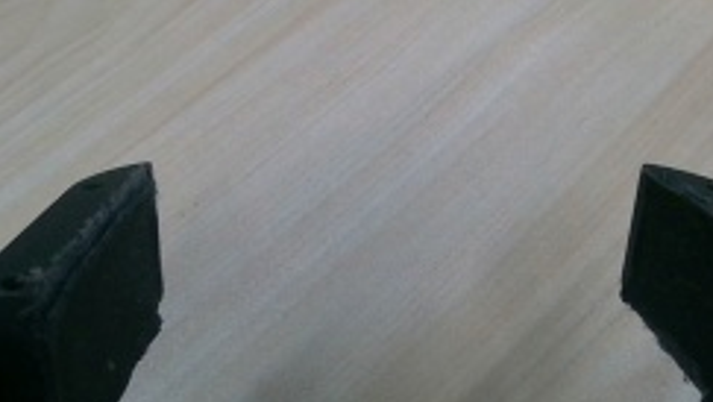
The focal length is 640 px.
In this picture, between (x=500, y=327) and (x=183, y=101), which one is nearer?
(x=500, y=327)

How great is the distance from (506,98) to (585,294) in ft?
0.177

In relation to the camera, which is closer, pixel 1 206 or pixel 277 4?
pixel 1 206

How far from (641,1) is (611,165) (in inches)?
2.25

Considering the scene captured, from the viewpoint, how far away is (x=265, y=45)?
0.175 metres

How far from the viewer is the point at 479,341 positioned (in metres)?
0.137

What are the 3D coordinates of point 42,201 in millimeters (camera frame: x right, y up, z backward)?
(-77, 0, -154)

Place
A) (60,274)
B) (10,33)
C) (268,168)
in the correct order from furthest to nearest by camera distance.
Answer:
(10,33) > (268,168) > (60,274)

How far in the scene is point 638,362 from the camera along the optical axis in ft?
0.440

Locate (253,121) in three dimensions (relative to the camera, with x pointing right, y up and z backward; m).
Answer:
(-0.027, 0.021, -0.164)

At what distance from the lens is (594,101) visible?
16.4 centimetres

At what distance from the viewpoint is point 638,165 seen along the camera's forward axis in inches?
6.11

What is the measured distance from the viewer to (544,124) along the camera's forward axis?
161mm

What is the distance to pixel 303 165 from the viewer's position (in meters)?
0.157

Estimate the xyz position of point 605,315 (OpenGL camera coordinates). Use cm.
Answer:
(5.3, -2.4, -13.9)

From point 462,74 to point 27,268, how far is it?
127 mm

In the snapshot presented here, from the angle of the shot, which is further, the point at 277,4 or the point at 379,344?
the point at 277,4

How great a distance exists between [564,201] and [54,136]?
0.129m

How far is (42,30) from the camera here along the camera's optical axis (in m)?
0.180

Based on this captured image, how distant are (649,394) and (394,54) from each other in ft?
0.332

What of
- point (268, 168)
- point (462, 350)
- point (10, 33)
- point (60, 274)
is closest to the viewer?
point (60, 274)

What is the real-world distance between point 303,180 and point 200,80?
43 mm

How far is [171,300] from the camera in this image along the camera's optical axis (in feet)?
0.466
